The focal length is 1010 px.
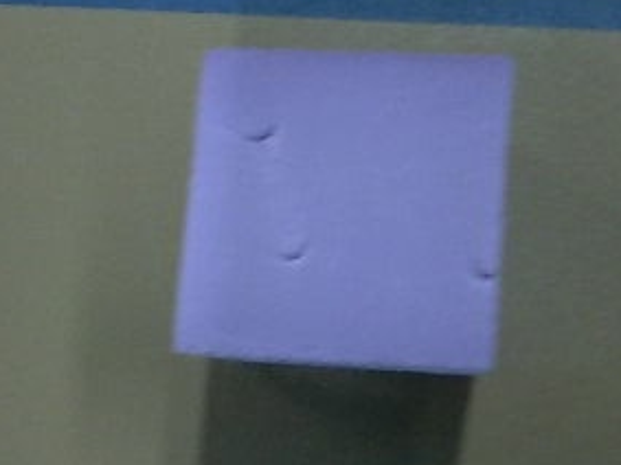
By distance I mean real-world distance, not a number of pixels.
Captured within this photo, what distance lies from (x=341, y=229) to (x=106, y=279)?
0.291 ft

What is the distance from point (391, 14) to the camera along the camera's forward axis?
0.26m

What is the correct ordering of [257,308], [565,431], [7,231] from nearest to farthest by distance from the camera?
[257,308] < [565,431] < [7,231]

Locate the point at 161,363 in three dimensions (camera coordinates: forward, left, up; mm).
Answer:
(256, 38, -33)

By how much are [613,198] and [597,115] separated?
0.02 metres

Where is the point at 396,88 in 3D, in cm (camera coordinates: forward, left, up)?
(19.9, -1.7, 2.8)

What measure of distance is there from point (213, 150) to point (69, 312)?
0.271 ft

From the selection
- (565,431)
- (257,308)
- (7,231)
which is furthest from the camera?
(7,231)

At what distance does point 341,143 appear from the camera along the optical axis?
19.8 centimetres

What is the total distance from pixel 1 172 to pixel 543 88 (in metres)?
0.14

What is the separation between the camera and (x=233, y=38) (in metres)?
0.27

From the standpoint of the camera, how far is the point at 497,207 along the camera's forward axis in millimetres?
193

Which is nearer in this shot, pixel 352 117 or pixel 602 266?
pixel 352 117

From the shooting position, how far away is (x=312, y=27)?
26.6 centimetres

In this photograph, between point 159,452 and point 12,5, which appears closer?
point 159,452

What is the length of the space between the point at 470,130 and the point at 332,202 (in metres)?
0.03

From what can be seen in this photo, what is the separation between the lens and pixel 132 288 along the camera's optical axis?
10.24 inches

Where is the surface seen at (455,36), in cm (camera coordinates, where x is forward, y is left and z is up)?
(26.2, -3.7, 5.0)

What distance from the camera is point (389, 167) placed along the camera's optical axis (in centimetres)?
19.6

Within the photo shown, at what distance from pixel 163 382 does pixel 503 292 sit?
88mm

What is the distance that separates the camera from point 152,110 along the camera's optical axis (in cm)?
26.7

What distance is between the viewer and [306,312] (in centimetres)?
19.4

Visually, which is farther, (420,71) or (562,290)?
(562,290)
